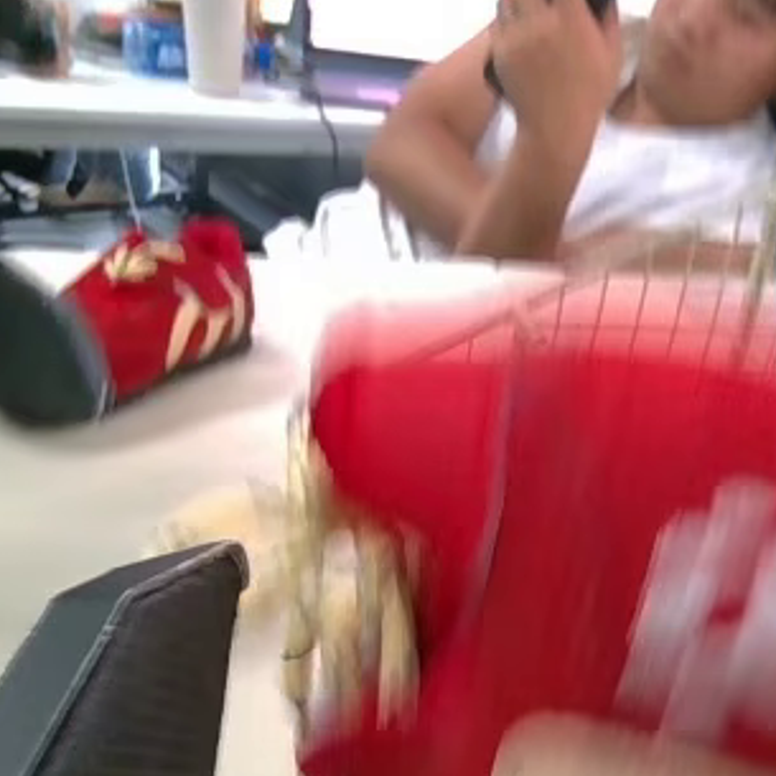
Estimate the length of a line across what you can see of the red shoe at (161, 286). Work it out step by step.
True size ≈ 7.2 cm
Edges: (139, 233), (197, 368)
Size in pixels = √((197 - 139)² + (368 - 233)²) = 147 px
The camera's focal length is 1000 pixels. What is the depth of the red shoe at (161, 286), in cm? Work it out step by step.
Distance from the camera = focal length × true size / size in pixels = 1000 × 7.2 / 147 = 49.0 cm
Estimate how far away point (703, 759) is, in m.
0.09
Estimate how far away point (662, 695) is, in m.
0.09
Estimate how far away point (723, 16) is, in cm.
101.3
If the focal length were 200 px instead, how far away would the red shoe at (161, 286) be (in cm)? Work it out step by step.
Distance from the camera = focal length × true size / size in pixels = 200 × 7.2 / 147 = 9.8 cm
